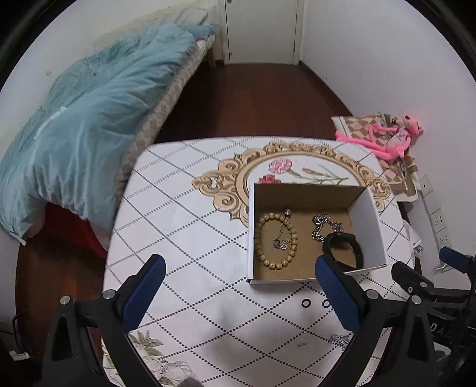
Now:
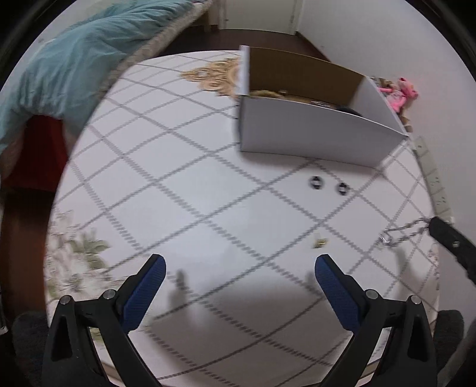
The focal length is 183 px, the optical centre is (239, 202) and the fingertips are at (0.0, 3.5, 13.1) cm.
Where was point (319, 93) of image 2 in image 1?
[321, 205]
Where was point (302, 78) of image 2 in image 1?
[305, 198]
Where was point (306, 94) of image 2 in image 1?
[309, 205]
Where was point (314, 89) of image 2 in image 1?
[315, 202]
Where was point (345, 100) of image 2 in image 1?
[345, 204]
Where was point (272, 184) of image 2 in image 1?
[272, 309]
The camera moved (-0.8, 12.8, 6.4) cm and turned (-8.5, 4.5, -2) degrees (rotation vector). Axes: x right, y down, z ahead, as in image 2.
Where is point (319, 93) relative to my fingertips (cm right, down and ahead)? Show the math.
In image 1: (321, 205)
Lens distortion: too large to triangulate
Estimated depth ≈ 21.4 cm
Right of the camera ≈ 11.7 cm
Down from the camera ≈ -15.9 cm
From the fingertips = (right, down, depth) − fingertips = (11.7, -15.9, 21.4) − (0.0, 3.5, 13.1) = (11.7, -19.4, 8.3) cm
Between the fingers? no
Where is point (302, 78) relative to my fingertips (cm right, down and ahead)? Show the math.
In image 1: (305, 198)
Lens distortion: too large to triangulate
Estimated depth ≈ 19.6 cm
Right of the camera ≈ 8.5 cm
Down from the camera ≈ -16.9 cm
From the fingertips = (right, down, depth) − fingertips = (8.5, -16.9, 19.6) − (0.0, 3.5, 13.1) = (8.5, -20.4, 6.5) cm
Between the fingers? no
